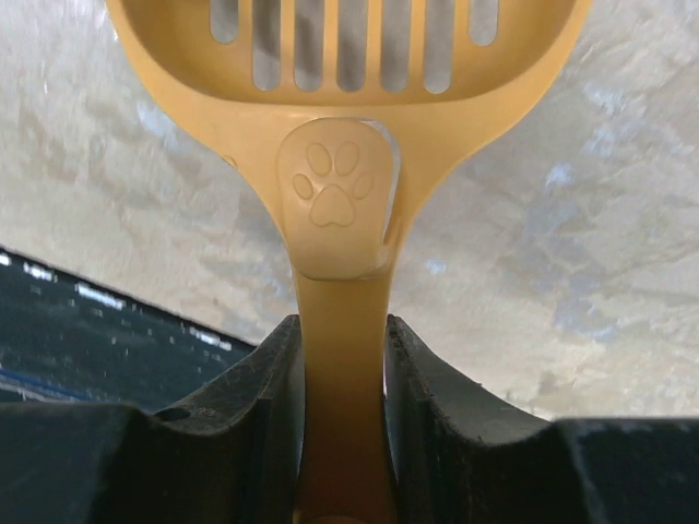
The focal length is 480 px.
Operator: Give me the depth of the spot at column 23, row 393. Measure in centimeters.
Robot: 20.4 cm
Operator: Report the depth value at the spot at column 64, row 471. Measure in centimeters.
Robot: 3.1 cm
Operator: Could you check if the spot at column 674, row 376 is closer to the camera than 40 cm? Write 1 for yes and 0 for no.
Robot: 1
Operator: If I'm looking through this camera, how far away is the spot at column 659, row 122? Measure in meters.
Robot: 0.153 m
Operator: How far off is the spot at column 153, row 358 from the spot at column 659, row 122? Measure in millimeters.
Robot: 209 mm
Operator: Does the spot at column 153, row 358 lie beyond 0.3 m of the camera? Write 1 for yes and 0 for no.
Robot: 0
